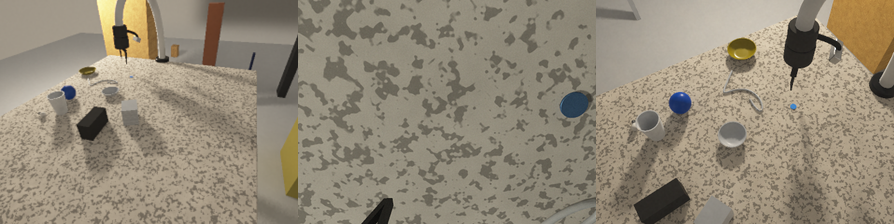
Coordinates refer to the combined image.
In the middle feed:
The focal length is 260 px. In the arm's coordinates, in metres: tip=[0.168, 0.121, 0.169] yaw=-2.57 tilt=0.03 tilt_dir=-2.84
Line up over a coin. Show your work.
Coin: pixel (574, 104)
Spot straight below the gripper: (487, 125)
Offset right in the image ≈ 0.060 m
Offset up in the image ≈ 0.015 m
Image right, in the arm's axes = (cos(yaw), sin(yaw)) = (cos(-2.57), sin(-2.57)) = (-0.841, -0.541)
Image up, in the arm's axes = (-sin(yaw), cos(yaw)) = (0.541, -0.841)
Move = offset right × image right + offset up × image up = 0.060 × (-0.841, -0.541) + 0.015 × (0.541, -0.841) = (-0.042, -0.045) m
New position = tip + move = (0.168, 0.121) + (-0.042, -0.045) = (0.126, 0.076) m
Length of the move = √((-0.042)² + (-0.045)²) = 0.062 m
Lined up before the move (within 0.02 m)? 0.062 ≥ 0.02, so no
